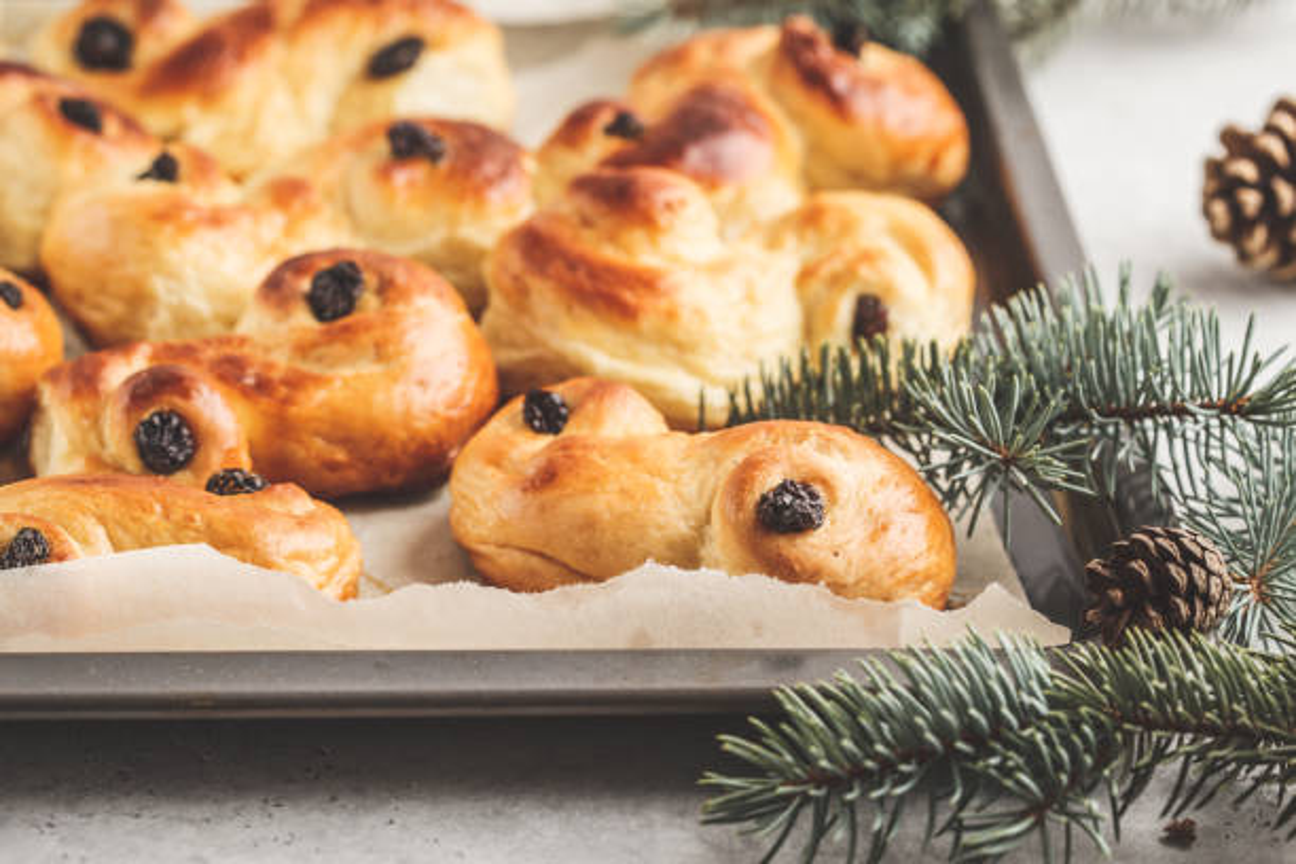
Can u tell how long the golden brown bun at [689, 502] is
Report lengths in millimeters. 120mm
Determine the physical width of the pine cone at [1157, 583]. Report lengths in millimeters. 31mm
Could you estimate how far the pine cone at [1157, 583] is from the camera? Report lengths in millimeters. 514mm
